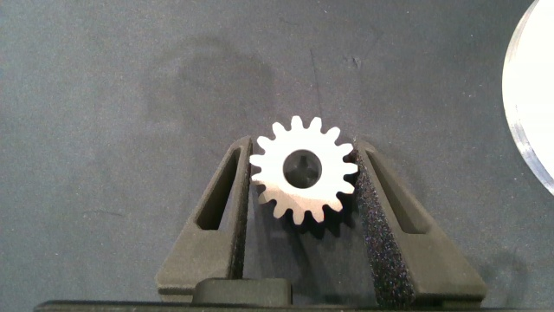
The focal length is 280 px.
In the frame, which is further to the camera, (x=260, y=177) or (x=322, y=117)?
(x=322, y=117)

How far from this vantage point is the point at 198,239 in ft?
0.24

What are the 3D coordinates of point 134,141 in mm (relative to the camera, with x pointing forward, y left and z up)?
(143, 73, 7)

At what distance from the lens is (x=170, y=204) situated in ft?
0.45

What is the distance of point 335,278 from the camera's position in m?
0.13

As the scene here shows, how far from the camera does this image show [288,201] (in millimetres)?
103

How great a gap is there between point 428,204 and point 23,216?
0.660ft

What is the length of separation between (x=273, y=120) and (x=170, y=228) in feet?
0.24

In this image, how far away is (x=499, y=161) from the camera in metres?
0.13

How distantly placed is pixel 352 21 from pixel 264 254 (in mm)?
124

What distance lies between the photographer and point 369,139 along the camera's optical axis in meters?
0.14

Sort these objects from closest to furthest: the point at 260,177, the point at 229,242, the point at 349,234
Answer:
the point at 229,242 < the point at 260,177 < the point at 349,234

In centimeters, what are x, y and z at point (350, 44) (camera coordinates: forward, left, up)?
(14.1, -3.7, 5.6)

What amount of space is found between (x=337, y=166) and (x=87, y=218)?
126mm

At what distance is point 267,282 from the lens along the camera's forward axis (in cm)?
6.1

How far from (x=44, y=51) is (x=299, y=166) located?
152 millimetres

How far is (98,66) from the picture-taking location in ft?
0.49

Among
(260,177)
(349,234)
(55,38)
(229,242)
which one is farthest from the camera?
(55,38)

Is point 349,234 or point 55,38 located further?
point 55,38

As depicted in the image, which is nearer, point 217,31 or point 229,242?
point 229,242

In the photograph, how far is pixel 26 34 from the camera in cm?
15.4

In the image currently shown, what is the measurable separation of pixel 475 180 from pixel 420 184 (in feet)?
0.08

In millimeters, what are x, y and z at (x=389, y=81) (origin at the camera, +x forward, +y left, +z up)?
(137, -55, 36)
